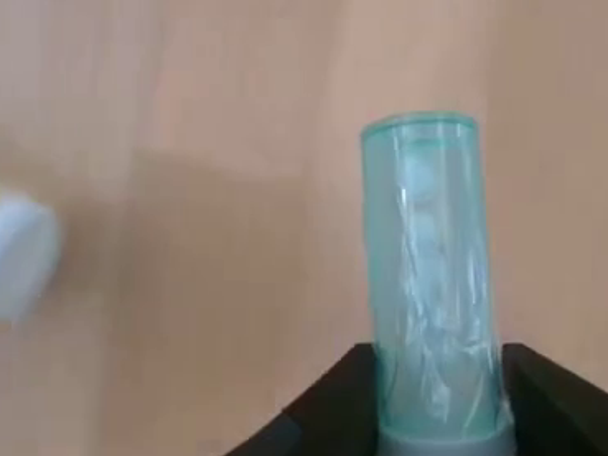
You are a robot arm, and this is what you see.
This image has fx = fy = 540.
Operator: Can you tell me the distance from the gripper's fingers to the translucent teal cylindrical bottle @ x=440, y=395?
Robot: 1.8 cm
